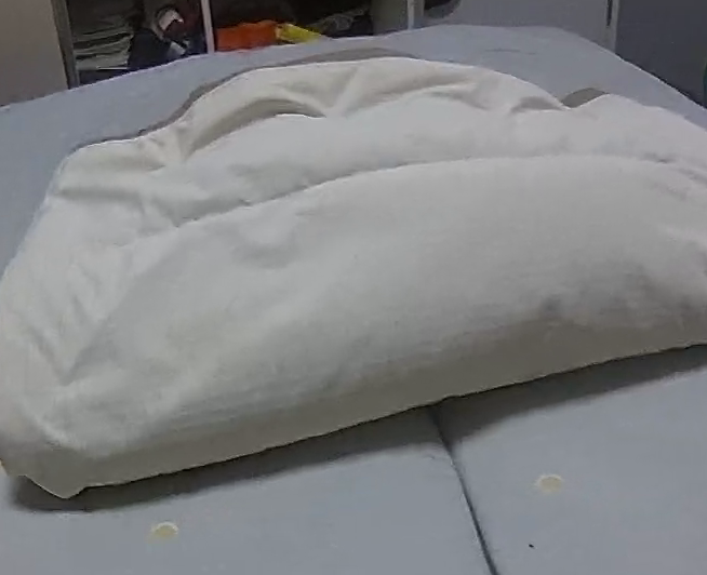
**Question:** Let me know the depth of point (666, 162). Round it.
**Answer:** approximately 38 cm

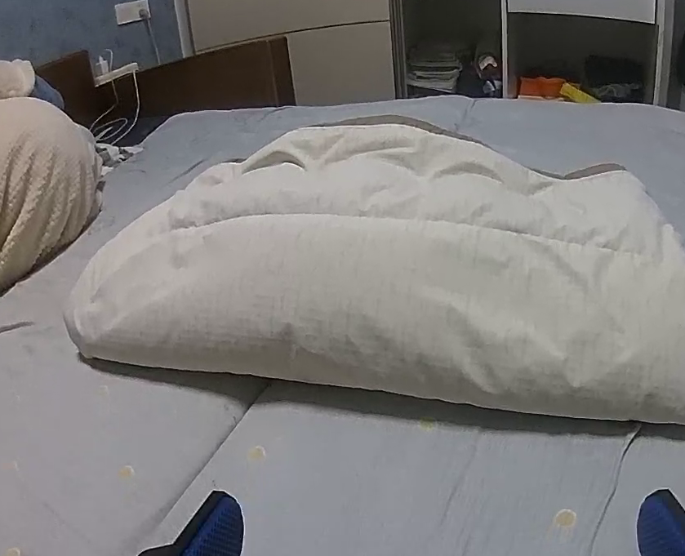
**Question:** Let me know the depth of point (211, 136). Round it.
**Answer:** approximately 122 cm

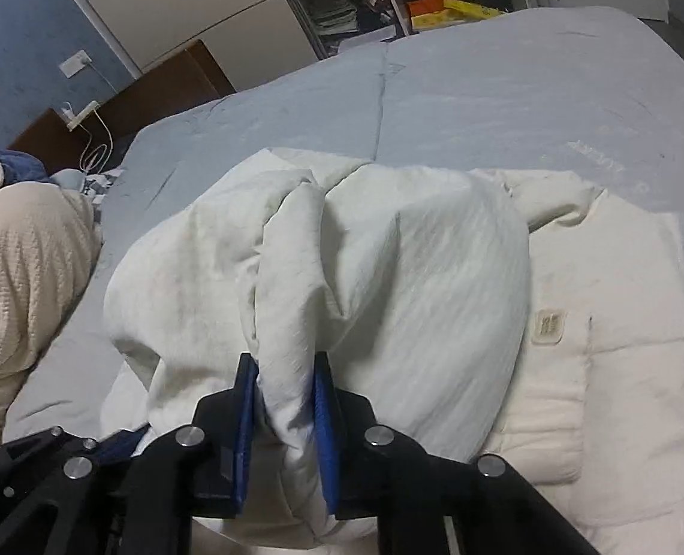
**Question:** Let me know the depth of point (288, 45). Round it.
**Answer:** approximately 127 cm

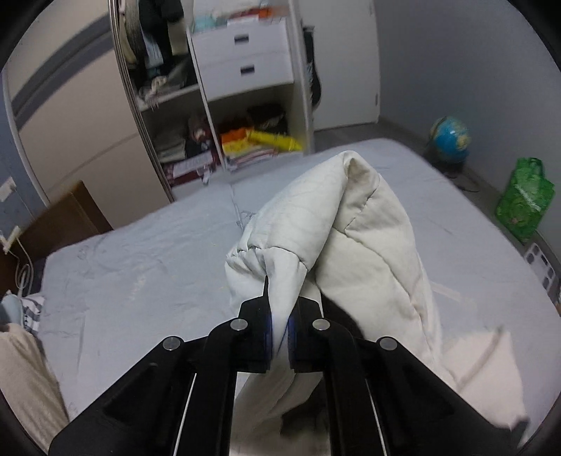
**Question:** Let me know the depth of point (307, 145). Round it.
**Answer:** approximately 120 cm

